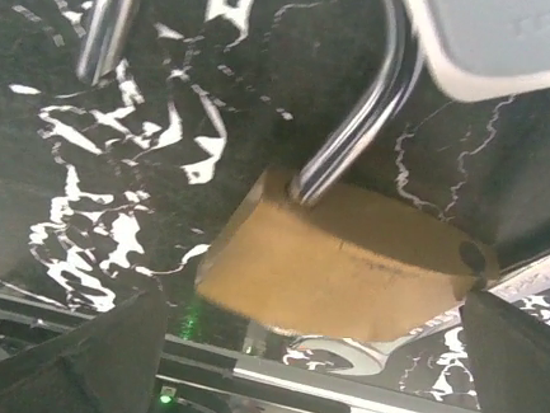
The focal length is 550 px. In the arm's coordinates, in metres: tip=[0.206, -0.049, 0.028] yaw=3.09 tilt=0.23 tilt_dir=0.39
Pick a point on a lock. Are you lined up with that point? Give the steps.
Lock: at (337, 264)
Going straight down, the gripper lands at: (314, 299)
Offset right in the picture ≈ 0.006 m
Offset up in the picture ≈ 0.019 m
Picture right, in the arm's axes = (cos(yaw), sin(yaw)) = (cos(3.09), sin(3.09)) = (-0.999, 0.052)
Picture up, in the arm's axes = (-sin(yaw), cos(yaw)) = (-0.052, -0.999)
Move = offset right · picture right + offset up · picture up = 0.006 · (-0.999, 0.052) + 0.019 · (-0.052, -0.999) = (-0.007, -0.019) m
Target = tip + move = (0.206, -0.049) + (-0.007, -0.019) = (0.199, -0.068) m
Length of the move = √((-0.007)² + (-0.019)²) = 0.02025 m
Lined up (within 0.02 m)? 0.02025 ≥ 0.02, so no
